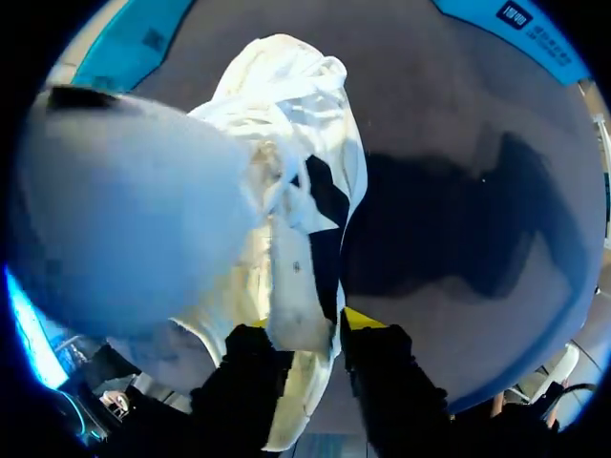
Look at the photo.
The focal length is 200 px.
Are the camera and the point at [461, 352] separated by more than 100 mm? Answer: yep
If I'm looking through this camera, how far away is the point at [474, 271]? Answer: 152 mm
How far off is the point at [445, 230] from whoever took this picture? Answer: 151 mm
